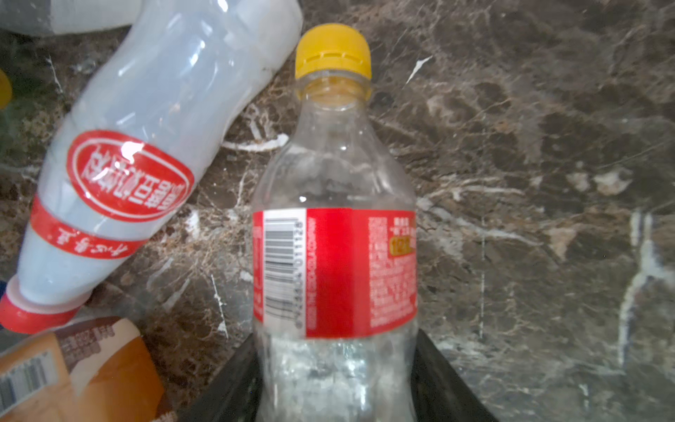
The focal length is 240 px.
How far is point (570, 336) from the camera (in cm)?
11.7
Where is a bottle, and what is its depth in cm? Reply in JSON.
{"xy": [334, 204], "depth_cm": 6.3}
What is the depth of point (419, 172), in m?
0.127
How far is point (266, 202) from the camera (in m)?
0.070
